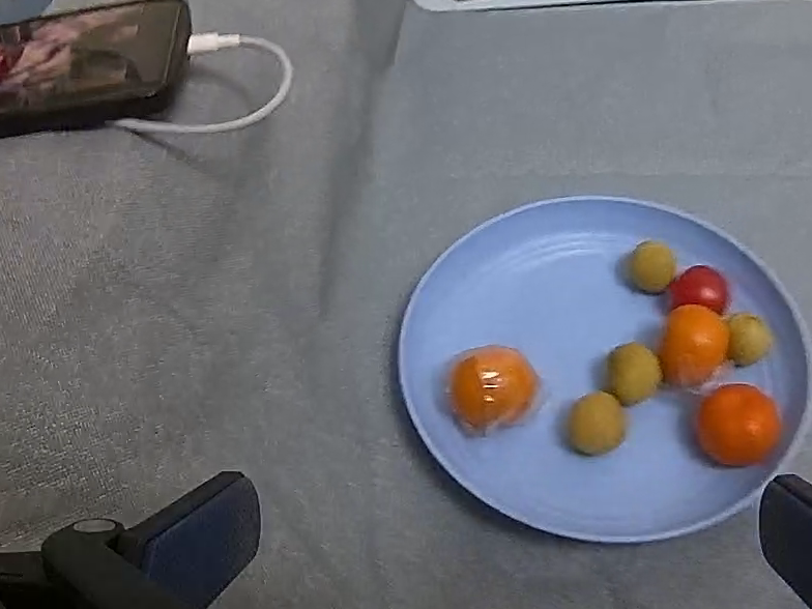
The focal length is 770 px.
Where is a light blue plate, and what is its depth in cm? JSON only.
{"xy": [533, 282], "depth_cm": 39.7}
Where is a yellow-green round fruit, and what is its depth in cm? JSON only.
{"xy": [597, 427], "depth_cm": 33.3}
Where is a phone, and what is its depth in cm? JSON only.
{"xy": [84, 67], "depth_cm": 26.8}
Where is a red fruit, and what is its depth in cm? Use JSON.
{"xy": [700, 287], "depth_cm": 37.6}
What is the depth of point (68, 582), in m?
0.08
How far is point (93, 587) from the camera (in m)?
0.07
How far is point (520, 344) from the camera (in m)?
0.37
